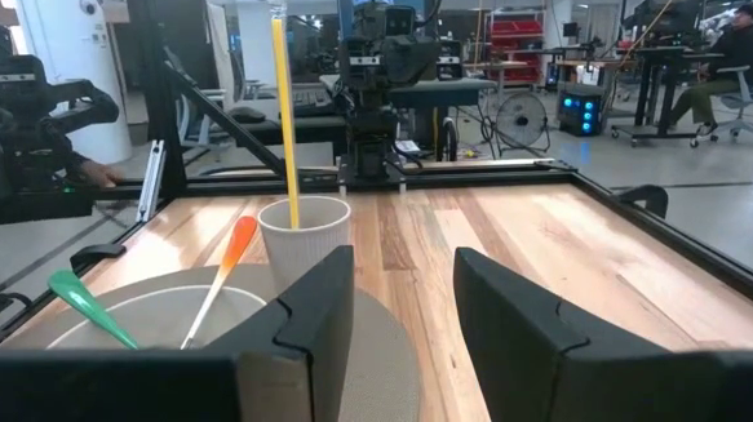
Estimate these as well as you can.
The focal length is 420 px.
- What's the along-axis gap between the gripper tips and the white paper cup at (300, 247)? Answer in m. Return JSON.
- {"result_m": 0.209}
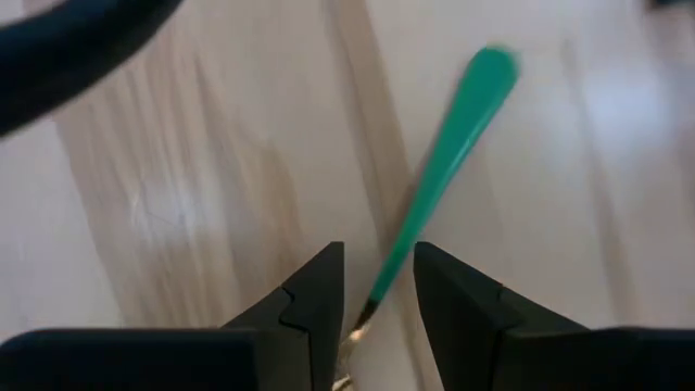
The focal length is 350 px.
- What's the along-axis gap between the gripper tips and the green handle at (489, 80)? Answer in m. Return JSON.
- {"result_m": 0.034}
